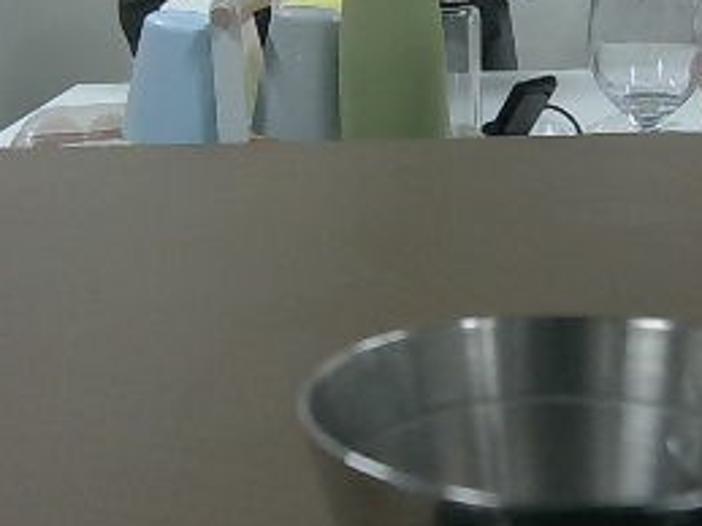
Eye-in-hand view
Prompt: If I drew a straight line from the surface at (462, 524) to the surface at (445, 180), how long would it be? [meters] Just the number.
Response: 0.486

Prompt: If I drew a straight line from the surface at (627, 229) to the surface at (692, 337), how long would it be? [meters] Just the number.
Response: 0.332

Prompt: If I drew a straight line from the surface at (359, 502) to the surface at (264, 370), how long would it be? [meters] Just the number.
Response: 0.259

Prompt: Which of the surface at (462, 524) and the surface at (23, 383) is at the greater distance from the camera?
Response: surface at (23, 383)

Prompt: Can you tell me which is farther away, the surface at (445, 180) or the surface at (359, 502)?
Response: surface at (445, 180)

Prompt: Which is the more distant of the surface at (692, 337) and the surface at (627, 229)?
Response: surface at (627, 229)

Prompt: What's the depth to the surface at (264, 370)? [meters] Just the number.
Response: 0.448

